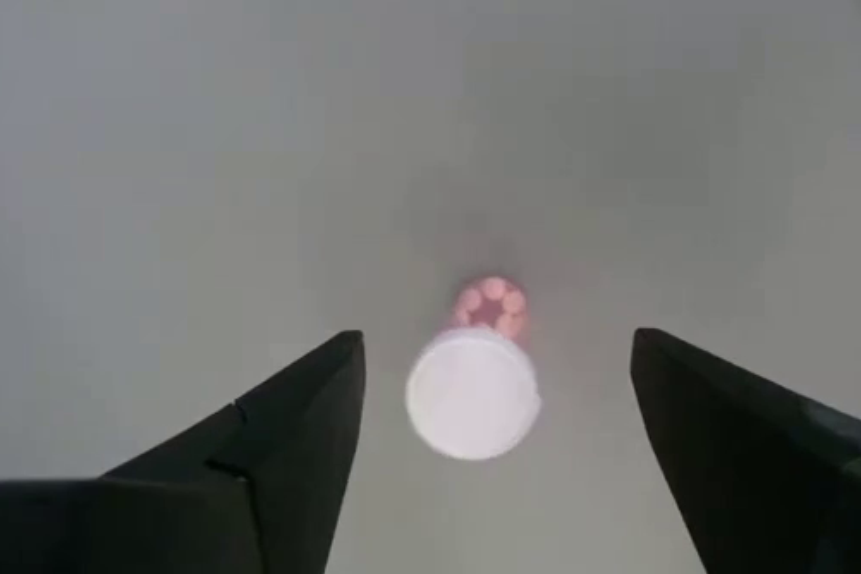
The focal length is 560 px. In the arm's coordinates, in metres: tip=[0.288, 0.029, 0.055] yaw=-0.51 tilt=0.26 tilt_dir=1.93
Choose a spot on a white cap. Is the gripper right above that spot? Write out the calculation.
White cap: pixel (471, 390)
Where the gripper would land: (516, 363)
Error right in the image ≈ -0.007 m
Error up in the image ≈ -0.005 m
Image right, in the arm's axes = (cos(yaw), sin(yaw)) = (cos(-0.51), sin(-0.51)) = (0.873, -0.488)
Image up, in the arm's axes = (-sin(yaw), cos(yaw)) = (0.488, 0.873)
Move = error right × image right + error up × image up = -0.007 × (0.873, -0.488) + (-0.005) × (0.488, 0.873) = (-0.009, -0.001) m
New position = tip + move = (0.288, 0.029) + (-0.009, -0.001) = (0.279, 0.028) m
Distance to move = √((-0.009)² + (-0.001)²) = 0.009 m
Lined up (within 0.02 m)? 0.009 < 0.02, so yes
